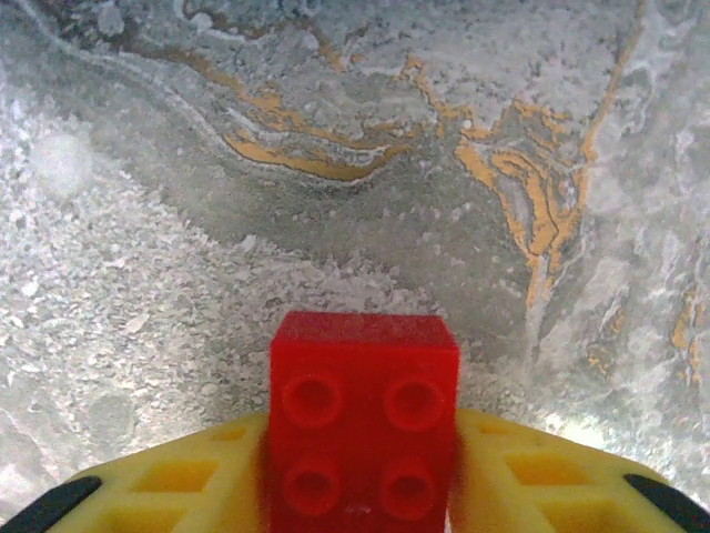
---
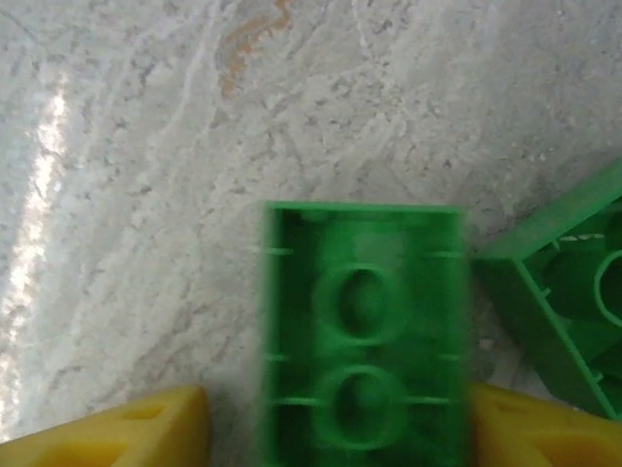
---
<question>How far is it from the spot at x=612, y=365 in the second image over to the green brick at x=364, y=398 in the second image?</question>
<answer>4.9 cm</answer>
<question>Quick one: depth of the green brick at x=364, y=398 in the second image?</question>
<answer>7.9 cm</answer>
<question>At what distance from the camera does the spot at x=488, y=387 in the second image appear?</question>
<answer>8.7 cm</answer>
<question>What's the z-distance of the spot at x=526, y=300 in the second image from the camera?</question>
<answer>8.4 cm</answer>
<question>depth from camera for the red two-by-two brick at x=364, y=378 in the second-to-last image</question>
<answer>7.2 cm</answer>
